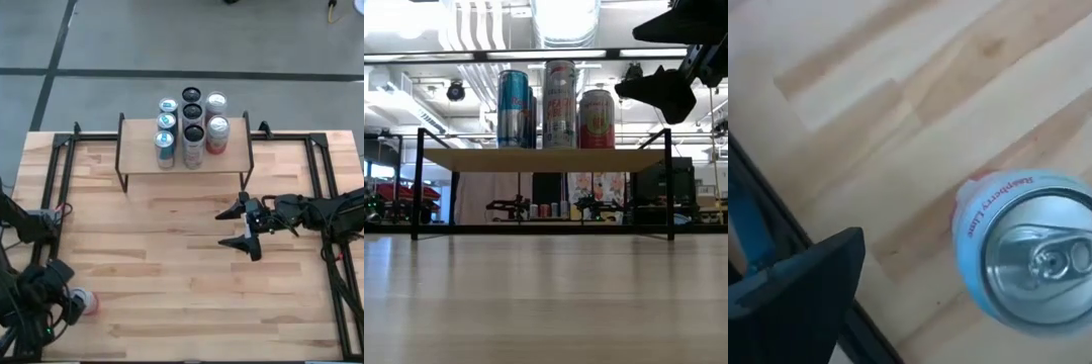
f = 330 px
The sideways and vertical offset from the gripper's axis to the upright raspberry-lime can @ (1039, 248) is 22mm right and 10mm down.
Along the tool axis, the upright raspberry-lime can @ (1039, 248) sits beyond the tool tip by 12mm.
